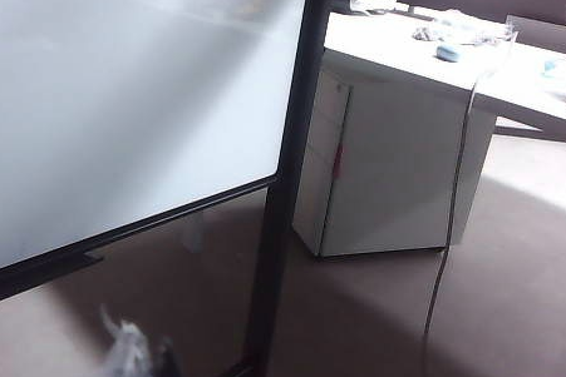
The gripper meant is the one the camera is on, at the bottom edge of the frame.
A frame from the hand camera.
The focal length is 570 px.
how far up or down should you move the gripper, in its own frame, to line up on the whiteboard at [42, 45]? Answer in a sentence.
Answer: The up/down move of the end effector in its own frame that lines it up with the whiteboard at [42, 45] is 8.4 cm down.
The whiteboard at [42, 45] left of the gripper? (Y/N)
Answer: Y
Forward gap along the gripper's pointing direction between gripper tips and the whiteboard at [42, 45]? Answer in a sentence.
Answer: Along the tool axis, the whiteboard at [42, 45] sits beyond the tool tip by 38.0 cm.
